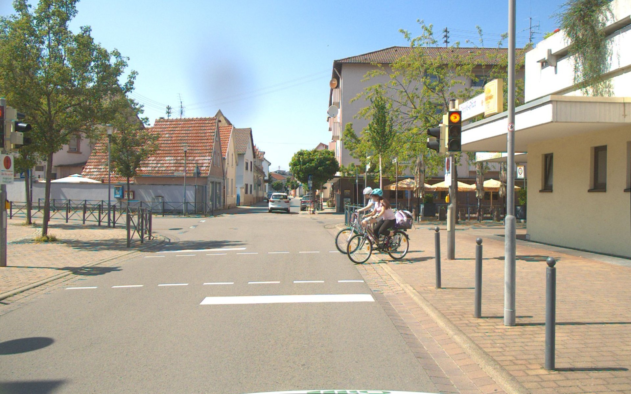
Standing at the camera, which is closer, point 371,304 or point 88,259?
point 371,304

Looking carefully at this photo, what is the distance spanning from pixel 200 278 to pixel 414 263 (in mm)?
4160

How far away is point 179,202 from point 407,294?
106ft

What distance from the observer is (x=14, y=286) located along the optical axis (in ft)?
28.5

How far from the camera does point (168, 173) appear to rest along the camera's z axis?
141ft

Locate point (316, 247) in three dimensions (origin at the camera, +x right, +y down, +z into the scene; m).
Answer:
(-0.10, 1.37, 14.15)

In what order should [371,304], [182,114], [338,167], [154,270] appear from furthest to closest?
[182,114] → [338,167] → [154,270] → [371,304]

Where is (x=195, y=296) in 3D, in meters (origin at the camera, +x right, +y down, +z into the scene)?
(-1.84, 1.43, 7.76)

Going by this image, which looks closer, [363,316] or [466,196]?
[363,316]

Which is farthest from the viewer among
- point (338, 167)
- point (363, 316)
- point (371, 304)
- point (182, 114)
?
point (182, 114)

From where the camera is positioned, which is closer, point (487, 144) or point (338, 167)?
point (487, 144)

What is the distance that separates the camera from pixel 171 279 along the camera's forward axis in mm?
9436

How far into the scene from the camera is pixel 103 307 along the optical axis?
7.35m

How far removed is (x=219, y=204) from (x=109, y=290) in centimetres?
3957

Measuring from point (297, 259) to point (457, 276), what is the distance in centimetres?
392

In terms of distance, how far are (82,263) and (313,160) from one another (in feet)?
104

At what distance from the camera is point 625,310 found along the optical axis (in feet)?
20.7

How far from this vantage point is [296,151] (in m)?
42.9

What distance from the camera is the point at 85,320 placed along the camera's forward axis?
256 inches

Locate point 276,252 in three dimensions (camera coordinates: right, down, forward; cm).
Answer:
(-107, 137, 1300)

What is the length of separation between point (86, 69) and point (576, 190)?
44.5 ft

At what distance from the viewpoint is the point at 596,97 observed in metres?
12.4

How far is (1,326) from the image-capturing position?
6394 millimetres
